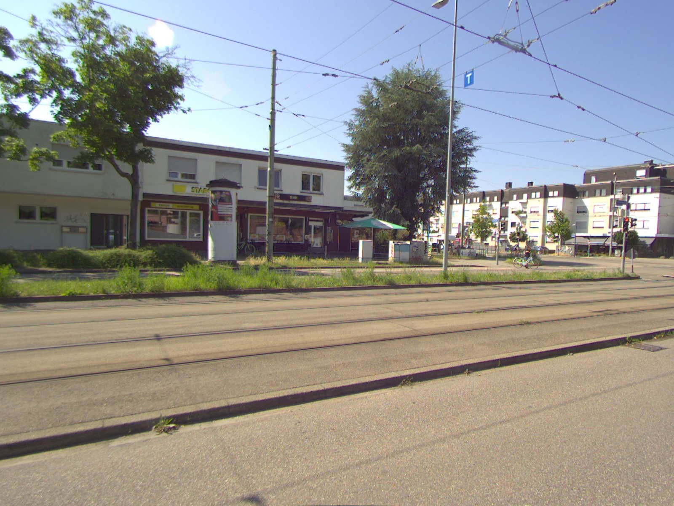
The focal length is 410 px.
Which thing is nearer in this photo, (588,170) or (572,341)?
(572,341)

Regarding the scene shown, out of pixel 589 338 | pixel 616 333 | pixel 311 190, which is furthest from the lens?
pixel 311 190

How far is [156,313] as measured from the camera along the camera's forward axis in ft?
25.9

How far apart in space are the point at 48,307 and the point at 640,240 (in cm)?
7796

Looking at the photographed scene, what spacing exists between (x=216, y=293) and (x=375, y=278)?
16.7 feet

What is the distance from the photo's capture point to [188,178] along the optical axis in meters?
26.6

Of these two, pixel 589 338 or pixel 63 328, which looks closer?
pixel 63 328

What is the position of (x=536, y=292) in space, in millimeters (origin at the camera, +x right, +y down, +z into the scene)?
(6024, 1144, 12389)

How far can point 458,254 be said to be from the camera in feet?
115

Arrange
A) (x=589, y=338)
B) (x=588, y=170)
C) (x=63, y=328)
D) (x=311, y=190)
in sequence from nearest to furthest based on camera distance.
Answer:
(x=63, y=328) → (x=589, y=338) → (x=311, y=190) → (x=588, y=170)

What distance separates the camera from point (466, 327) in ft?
23.8

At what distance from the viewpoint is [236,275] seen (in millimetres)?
11566

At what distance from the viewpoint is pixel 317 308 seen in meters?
8.74

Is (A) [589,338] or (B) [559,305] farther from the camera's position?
(B) [559,305]

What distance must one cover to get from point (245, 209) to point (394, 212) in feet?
54.6

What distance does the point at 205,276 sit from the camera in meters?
10.7

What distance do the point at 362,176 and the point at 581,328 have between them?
39988mm

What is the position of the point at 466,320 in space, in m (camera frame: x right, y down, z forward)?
(2.49, 1.25, 7.93)

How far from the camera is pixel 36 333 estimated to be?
603 cm

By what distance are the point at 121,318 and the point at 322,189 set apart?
980 inches

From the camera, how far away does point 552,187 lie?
7719cm

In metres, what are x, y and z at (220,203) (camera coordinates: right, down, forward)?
(-5.76, -2.35, 20.75)

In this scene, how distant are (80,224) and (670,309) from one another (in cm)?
2833
